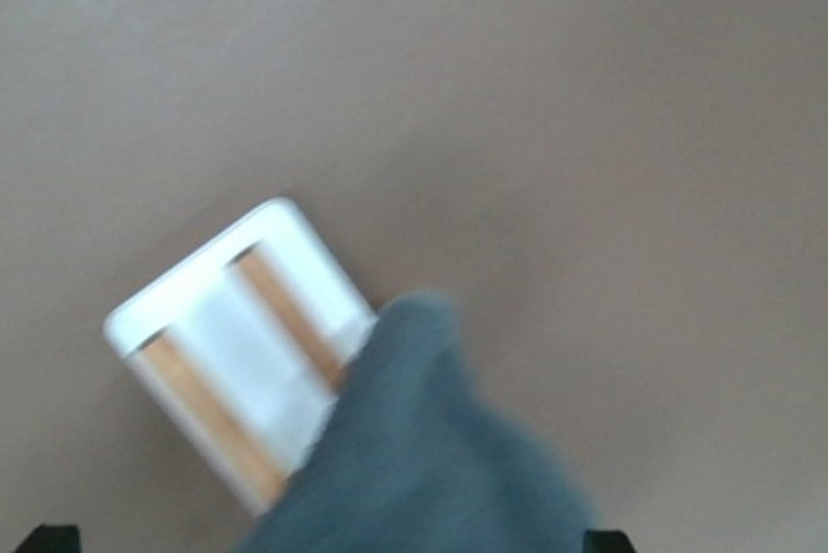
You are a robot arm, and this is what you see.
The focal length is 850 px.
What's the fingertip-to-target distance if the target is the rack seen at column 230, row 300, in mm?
260
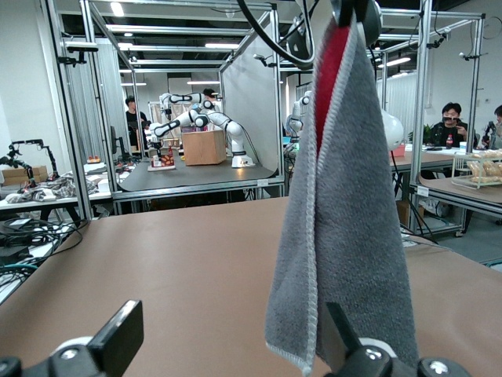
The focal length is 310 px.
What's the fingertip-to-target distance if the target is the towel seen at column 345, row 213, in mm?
80
